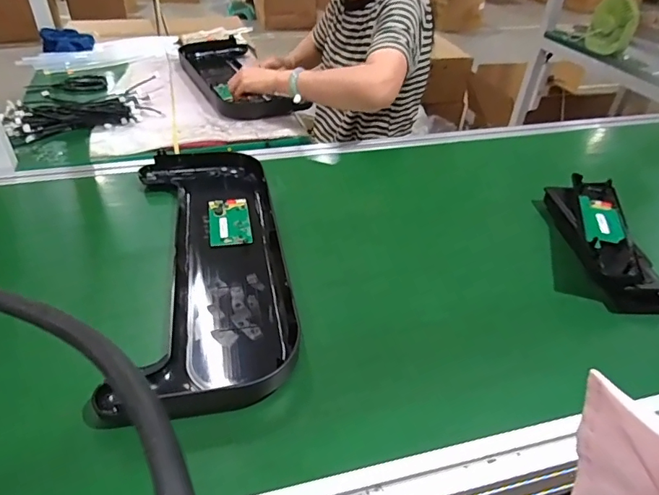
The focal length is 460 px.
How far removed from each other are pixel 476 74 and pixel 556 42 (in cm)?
76.9

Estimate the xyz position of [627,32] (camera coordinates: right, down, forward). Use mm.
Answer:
(955, -689, 1519)

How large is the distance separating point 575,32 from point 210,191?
1.564 metres

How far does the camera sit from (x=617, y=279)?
1.985 feet

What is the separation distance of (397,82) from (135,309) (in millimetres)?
626

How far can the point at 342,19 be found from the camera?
43.11 inches

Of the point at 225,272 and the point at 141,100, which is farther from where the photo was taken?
the point at 141,100

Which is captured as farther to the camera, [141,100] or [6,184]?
[141,100]

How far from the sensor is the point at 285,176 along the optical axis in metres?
0.926

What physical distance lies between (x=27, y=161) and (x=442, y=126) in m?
2.069

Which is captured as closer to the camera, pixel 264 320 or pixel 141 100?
pixel 264 320

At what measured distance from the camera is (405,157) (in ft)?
3.490

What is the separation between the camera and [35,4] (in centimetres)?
126.0

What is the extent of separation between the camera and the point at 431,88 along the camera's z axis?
2599mm

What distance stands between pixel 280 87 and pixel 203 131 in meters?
0.184

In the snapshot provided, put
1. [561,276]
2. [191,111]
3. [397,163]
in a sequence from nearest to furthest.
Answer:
[561,276]
[191,111]
[397,163]

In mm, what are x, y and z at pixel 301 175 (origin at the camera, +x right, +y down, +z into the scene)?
(-59, -147, 935)

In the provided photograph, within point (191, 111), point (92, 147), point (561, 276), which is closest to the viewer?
point (561, 276)

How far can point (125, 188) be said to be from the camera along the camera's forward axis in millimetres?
764

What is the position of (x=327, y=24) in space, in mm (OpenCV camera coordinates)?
(-7, -577, 1187)

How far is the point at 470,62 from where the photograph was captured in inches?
98.26

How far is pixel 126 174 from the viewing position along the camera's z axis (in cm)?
76.8

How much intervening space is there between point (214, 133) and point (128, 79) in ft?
1.453
